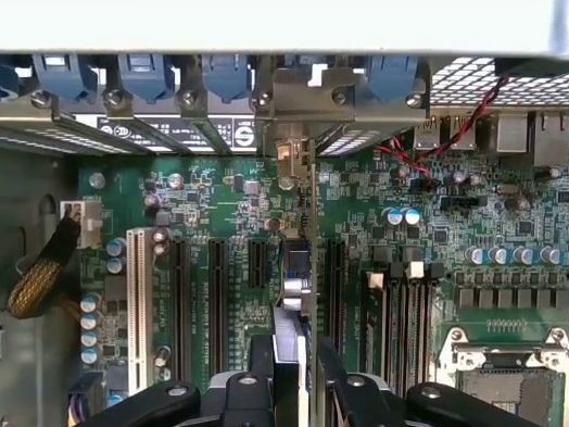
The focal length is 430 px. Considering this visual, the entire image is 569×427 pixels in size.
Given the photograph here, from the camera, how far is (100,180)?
8.68 inches

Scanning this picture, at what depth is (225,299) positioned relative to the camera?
224mm

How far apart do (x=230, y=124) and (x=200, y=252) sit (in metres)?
0.108

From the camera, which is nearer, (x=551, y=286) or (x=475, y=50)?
(x=475, y=50)

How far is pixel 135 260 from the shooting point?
0.693ft

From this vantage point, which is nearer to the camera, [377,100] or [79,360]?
[377,100]

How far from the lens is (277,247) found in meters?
0.227

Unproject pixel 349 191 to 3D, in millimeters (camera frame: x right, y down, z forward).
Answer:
(34, -11, 229)

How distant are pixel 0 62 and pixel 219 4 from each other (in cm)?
6.5

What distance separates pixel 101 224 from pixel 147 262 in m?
0.031

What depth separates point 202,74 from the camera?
104 millimetres

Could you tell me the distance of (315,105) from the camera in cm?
11.7

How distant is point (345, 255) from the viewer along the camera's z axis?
9.03 inches

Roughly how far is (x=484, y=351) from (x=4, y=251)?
237 millimetres

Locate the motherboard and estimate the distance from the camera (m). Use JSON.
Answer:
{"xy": [228, 202], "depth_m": 0.225}

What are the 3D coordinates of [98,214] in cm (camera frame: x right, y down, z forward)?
(-9.7, 0.1, 21.6)

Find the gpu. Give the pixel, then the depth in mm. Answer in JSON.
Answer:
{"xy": [301, 277], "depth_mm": 147}

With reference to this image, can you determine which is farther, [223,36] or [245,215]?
[245,215]

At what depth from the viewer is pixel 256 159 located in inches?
8.86
